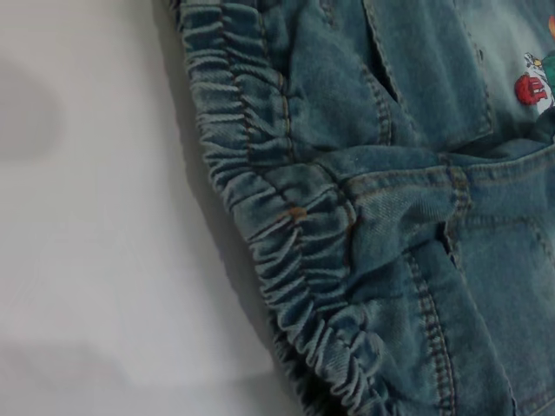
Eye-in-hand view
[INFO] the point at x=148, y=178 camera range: 0.190 m
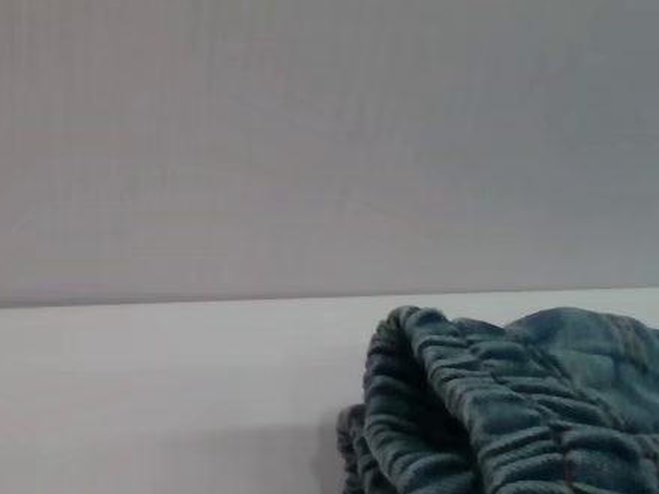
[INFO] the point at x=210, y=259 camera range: 0.336 m
